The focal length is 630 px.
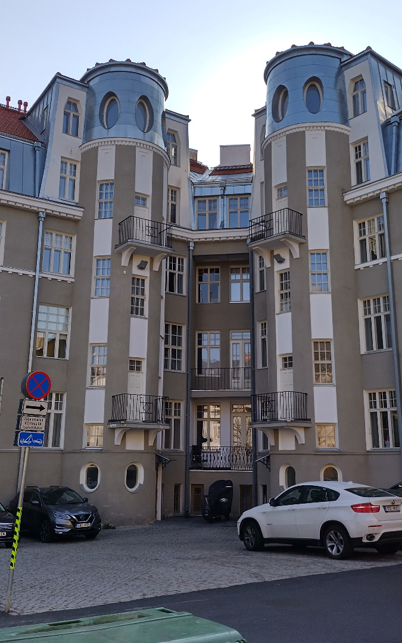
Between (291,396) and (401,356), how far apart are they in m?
4.22

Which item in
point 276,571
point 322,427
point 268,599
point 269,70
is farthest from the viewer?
point 269,70

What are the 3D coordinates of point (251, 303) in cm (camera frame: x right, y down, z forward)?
(233, -81, 2886)

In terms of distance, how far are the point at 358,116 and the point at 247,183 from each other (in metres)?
7.21

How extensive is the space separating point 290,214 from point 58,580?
17.5 metres

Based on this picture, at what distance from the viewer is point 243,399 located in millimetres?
29188

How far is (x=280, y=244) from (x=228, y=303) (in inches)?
244

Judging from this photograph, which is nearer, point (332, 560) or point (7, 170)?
point (332, 560)

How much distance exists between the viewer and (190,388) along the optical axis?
28.9 m

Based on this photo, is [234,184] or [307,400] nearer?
[307,400]

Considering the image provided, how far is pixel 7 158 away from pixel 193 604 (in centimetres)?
2135

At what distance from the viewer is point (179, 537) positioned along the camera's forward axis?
19.4m

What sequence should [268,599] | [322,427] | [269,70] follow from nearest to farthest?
[268,599], [322,427], [269,70]

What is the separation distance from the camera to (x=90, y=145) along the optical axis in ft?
88.0

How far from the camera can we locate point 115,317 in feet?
81.9

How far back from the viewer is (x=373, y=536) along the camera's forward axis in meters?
12.7

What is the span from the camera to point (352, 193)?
24.7 m

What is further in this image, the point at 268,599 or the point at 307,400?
the point at 307,400

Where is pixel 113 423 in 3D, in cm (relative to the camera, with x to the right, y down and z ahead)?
(-330, 385, 2358)

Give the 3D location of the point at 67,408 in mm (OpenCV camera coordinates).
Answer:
(-5251, 3434, 24641)

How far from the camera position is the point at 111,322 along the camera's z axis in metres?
24.9

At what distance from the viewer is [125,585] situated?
34.8 ft

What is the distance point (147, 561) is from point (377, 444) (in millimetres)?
11967
